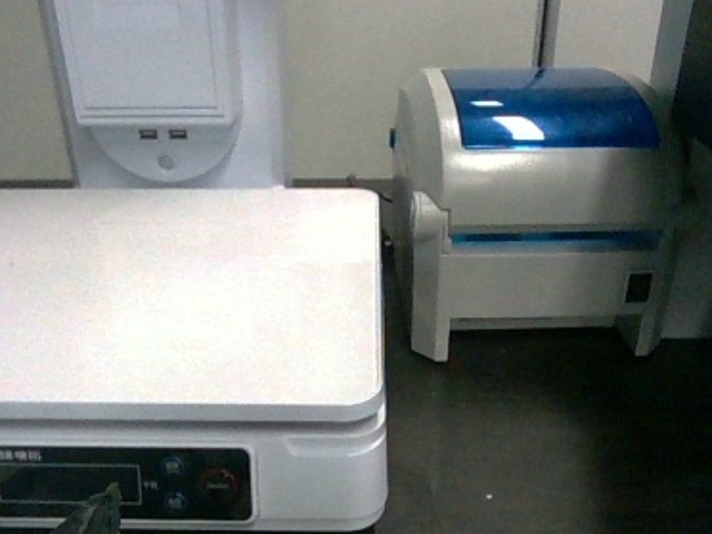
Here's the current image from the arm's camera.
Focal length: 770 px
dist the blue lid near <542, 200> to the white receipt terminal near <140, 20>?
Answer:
Around 32.0 centimetres.
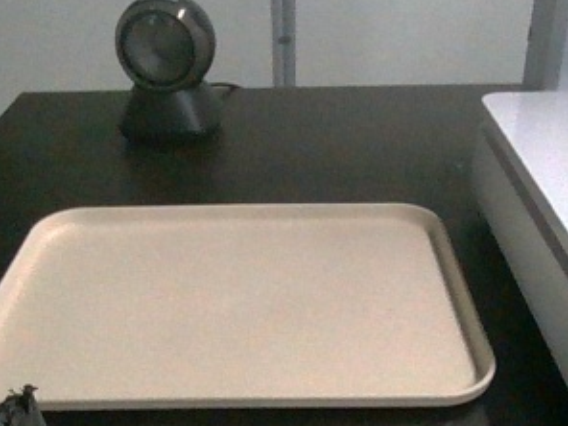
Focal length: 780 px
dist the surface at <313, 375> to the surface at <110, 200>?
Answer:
Around 28.6 centimetres.
